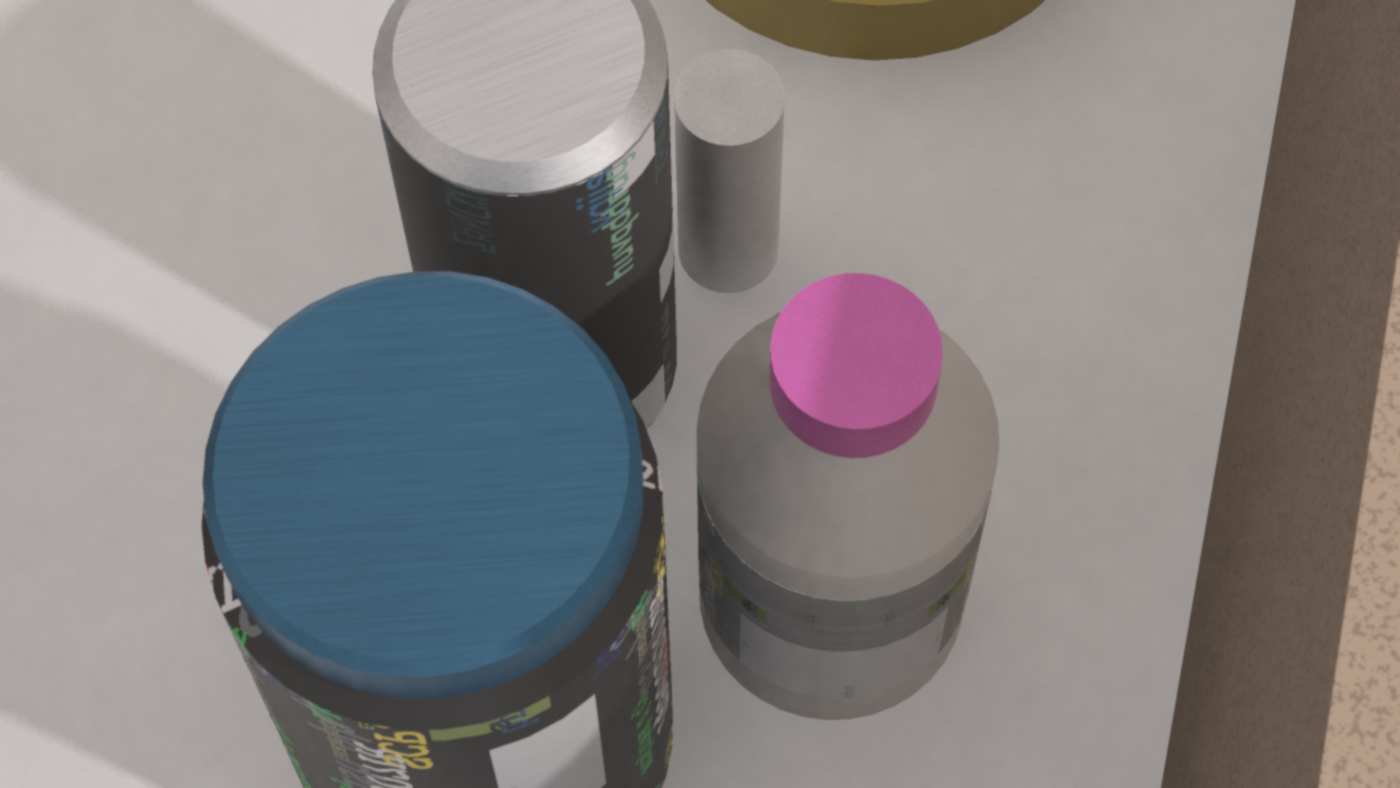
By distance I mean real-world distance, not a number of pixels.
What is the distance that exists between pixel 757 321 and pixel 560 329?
168 millimetres

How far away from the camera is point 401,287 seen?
1.570ft

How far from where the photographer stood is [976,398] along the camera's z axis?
53.1cm

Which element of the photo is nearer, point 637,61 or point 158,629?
point 637,61

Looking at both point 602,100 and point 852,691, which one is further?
point 852,691

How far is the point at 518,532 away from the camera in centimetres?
46.1

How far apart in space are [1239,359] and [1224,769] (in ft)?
0.518

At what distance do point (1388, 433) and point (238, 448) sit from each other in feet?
0.608

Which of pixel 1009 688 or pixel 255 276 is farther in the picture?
pixel 255 276

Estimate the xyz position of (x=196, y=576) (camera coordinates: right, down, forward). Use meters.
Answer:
(-0.108, 0.039, 0.615)

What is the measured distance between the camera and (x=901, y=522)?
0.519 m

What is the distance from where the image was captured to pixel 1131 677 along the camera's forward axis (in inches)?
23.81

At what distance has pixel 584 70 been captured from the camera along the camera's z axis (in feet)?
1.676

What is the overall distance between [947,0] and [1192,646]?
158mm

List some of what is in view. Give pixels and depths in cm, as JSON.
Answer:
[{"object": "jar", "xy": [443, 543], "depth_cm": 46.0}, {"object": "bottle", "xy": [841, 498], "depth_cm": 51.4}]

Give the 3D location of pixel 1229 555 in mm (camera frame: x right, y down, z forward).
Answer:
(101, 31, 551)

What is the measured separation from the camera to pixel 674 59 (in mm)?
667

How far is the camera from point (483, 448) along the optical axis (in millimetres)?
467
